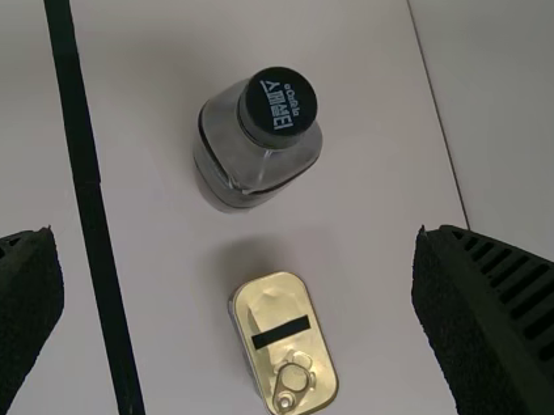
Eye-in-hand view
Which one is deeper in the image, the surface at (34,125) or the surface at (26,344)?
[A] the surface at (26,344)
[B] the surface at (34,125)
Answer: [B] the surface at (34,125)
i need the depth for the surface at (94,81)
[A] 10.8 centimetres
[B] 40.6 centimetres
[C] 21.0 centimetres
Answer: [B] 40.6 centimetres
Would the surface at (339,94) be more than 94 centimetres from the camera in this shot?
[A] Yes
[B] No
Answer: [B] No
How far from the camera would you say the surface at (452,261) is?
[A] 1.3 centimetres
[B] 5.0 centimetres
[C] 2.6 centimetres
[D] 9.8 centimetres
Answer: [D] 9.8 centimetres
i need the depth for the surface at (427,17)
[A] 46.5 centimetres
[B] 20.3 centimetres
[C] 30.7 centimetres
[D] 13.4 centimetres
Answer: [A] 46.5 centimetres
What's the camera's distance to the surface at (286,131)?
[A] 26.0 centimetres
[B] 45.3 centimetres
Answer: [A] 26.0 centimetres
